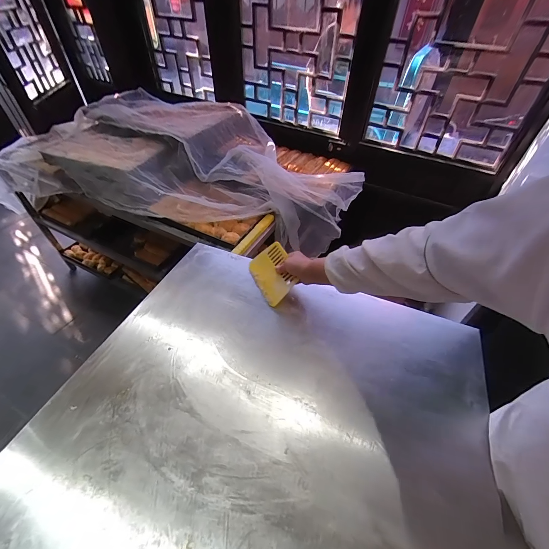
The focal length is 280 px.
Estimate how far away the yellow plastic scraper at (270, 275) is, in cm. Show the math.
Edges: (259, 252), (288, 293)
True span ≈ 13.4 cm
Span in the image = sqrt((288 - 259)^2 + (293 - 252)^2) = 50 px
Depth = focal length * true span / span in the image = 280 * 13.4 / 50 = 75.0 cm
